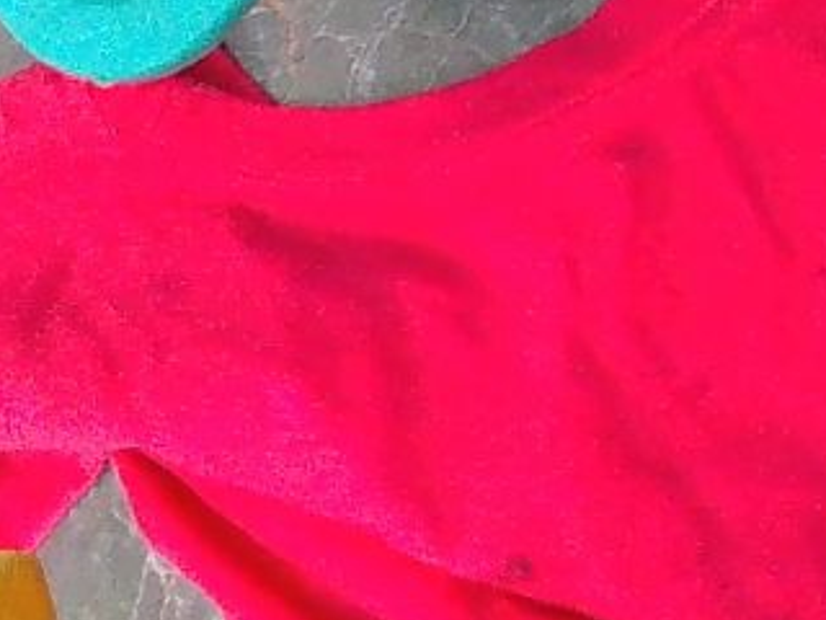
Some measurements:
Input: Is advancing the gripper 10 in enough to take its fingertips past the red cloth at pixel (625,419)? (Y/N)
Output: Y.
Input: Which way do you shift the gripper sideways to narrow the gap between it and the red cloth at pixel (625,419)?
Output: Right.
